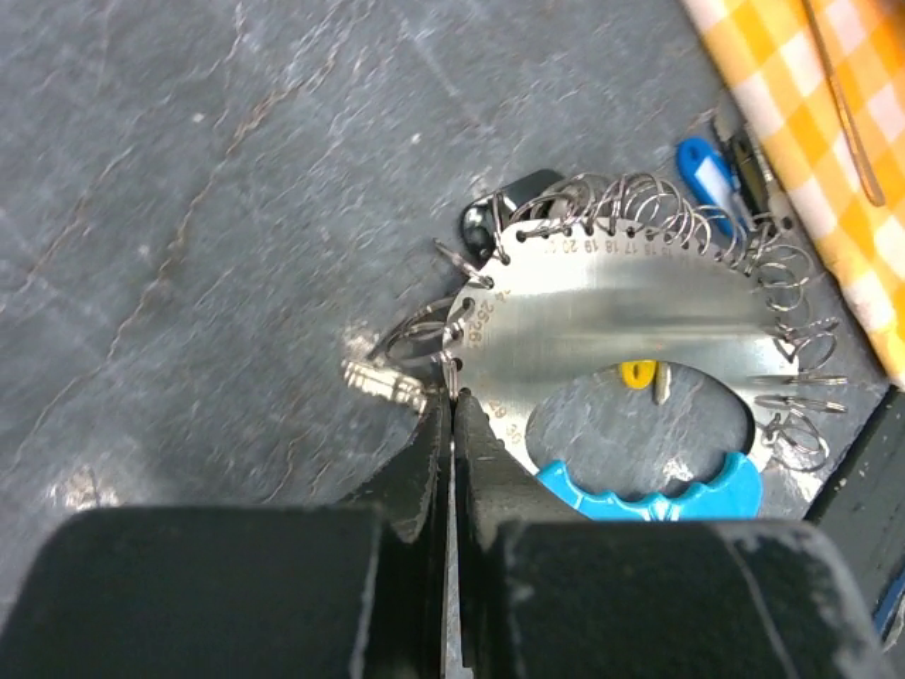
Q: If this picture were rotated 180 degrees, would the cyan handle located at (724, 497) end up to the right or left of the silvery key blade located at (382, 382)?
A: Left.
Q: Suppose a tracker confused the two and placed the cyan handle located at (724, 497) at the silvery key blade located at (382, 382)'s location. In the image, is its error toward the right or left?
A: Left.
